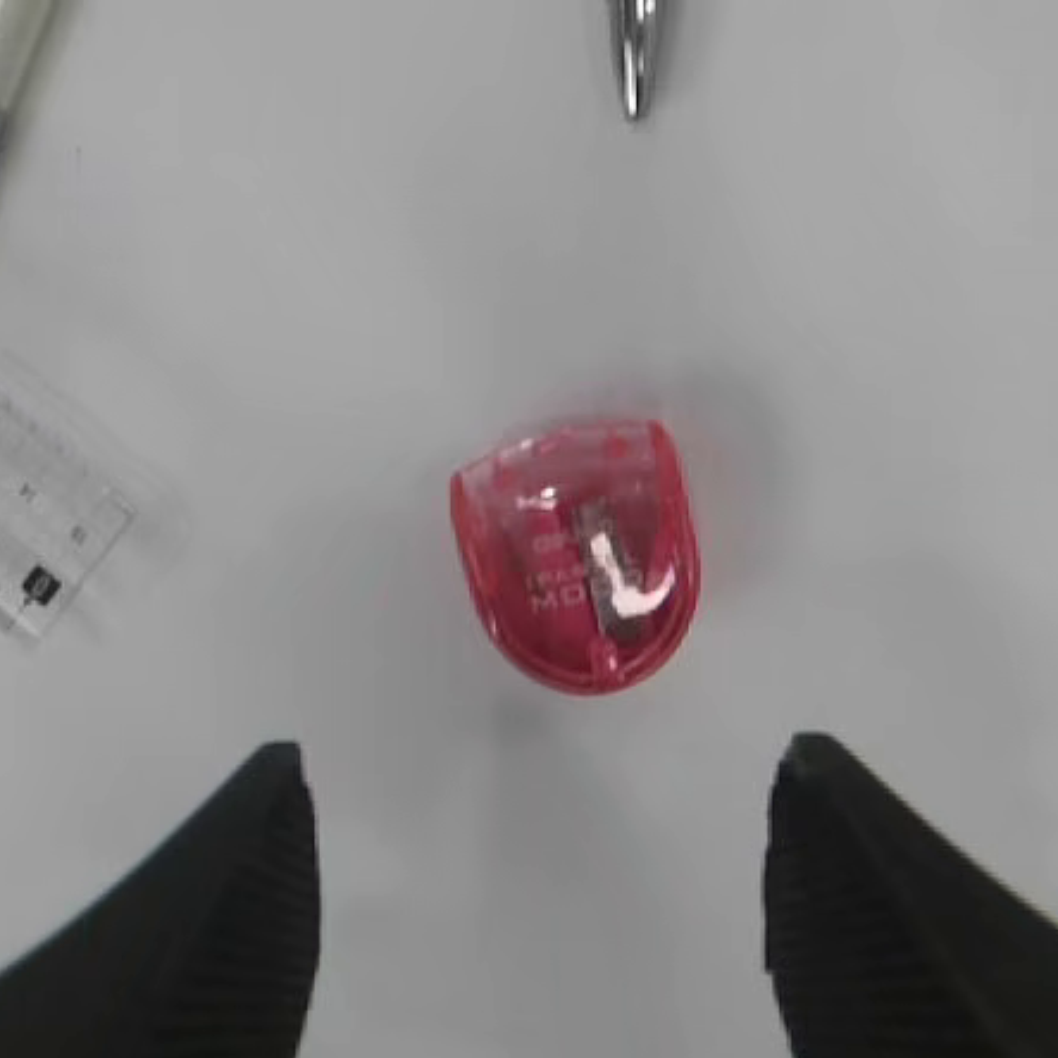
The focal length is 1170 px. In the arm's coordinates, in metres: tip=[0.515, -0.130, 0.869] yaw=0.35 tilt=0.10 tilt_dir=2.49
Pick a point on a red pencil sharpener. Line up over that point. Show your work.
Red pencil sharpener: pixel (575, 525)
Spot straight below the gripper: (549, 558)
Offset right in the image: about 0.005 m
Offset up in the image: about 0.005 m
Image right, in the arm's axes = (cos(yaw), sin(yaw)) = (cos(0.35), sin(0.35)) = (0.939, 0.343)
Image up, in the arm's axes = (-sin(yaw), cos(yaw)) = (-0.343, 0.939)
Move = offset right * image right + offset up * image up = 0.005 * (0.939, 0.343) + 0.005 * (-0.343, 0.939) = (0.003, 0.006) m
Target = tip + move = (0.515, -0.130) + (0.003, 0.006) = (0.518, -0.124) m
Length of the move = sqrt(0.003^2 + 0.006^2) = 0.007 m
Lined up already (within 0.02 m)? 0.007 < 0.02, so yes
